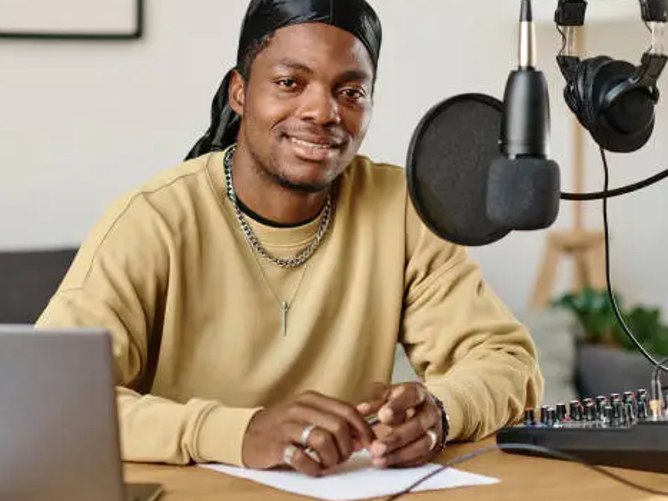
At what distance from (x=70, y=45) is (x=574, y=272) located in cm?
159

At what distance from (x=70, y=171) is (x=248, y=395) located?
134 cm

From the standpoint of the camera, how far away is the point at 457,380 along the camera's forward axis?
63.9 inches

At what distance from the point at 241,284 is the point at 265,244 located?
9 centimetres

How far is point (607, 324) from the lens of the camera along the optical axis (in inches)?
126

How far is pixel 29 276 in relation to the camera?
2589mm

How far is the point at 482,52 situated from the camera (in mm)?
3298

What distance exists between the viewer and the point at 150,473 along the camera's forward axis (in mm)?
1359

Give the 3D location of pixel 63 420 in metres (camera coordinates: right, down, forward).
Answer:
(-0.23, 0.14, 1.01)

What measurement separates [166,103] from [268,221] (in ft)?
4.03

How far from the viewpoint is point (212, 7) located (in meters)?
3.02

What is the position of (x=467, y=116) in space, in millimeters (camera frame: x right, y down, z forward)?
(141, -141, 1273)

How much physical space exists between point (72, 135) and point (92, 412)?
79.3 inches

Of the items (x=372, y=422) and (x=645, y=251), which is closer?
(x=372, y=422)

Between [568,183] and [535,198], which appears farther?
[568,183]

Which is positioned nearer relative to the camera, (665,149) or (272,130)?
(272,130)

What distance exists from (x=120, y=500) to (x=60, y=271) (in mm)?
1632

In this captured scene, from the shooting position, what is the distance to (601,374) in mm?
3009

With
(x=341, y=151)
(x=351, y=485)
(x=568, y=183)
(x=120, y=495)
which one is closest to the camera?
(x=120, y=495)

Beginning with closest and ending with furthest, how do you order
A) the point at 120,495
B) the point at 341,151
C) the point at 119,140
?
the point at 120,495
the point at 341,151
the point at 119,140

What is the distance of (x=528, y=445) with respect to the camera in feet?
4.64

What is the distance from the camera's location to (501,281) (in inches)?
134

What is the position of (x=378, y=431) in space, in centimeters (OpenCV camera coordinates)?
(5, 21, 140)
